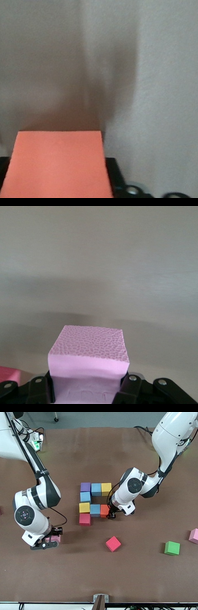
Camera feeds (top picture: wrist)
**Is the orange block at (55, 174) within a radius of 2 cm around the gripper fingertips?**
No.

